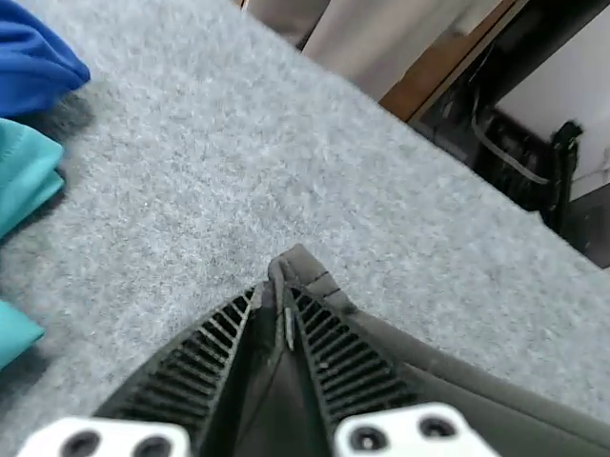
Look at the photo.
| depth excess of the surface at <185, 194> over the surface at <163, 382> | 0.148 m. |
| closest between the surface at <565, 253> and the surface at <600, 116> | The surface at <565, 253>. |
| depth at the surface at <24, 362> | 0.180 m. |
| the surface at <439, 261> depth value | 0.271 m. |
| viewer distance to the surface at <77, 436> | 0.071 m. |
